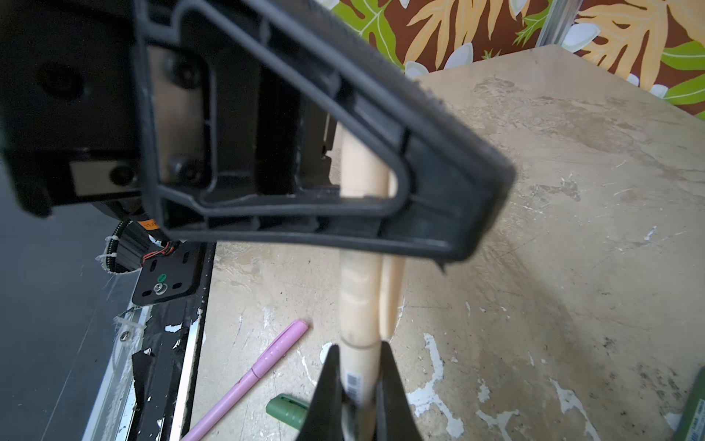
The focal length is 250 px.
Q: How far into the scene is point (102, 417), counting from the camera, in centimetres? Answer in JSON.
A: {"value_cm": 22.5}
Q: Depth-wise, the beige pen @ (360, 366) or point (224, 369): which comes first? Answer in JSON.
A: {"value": "beige pen @ (360, 366)"}
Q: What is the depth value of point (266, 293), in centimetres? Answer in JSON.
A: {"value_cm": 27.8}
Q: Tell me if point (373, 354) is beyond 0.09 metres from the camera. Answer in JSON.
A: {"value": false}
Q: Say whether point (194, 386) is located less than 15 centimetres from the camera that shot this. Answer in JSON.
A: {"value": false}
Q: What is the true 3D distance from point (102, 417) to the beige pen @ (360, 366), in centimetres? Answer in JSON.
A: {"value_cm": 30.5}
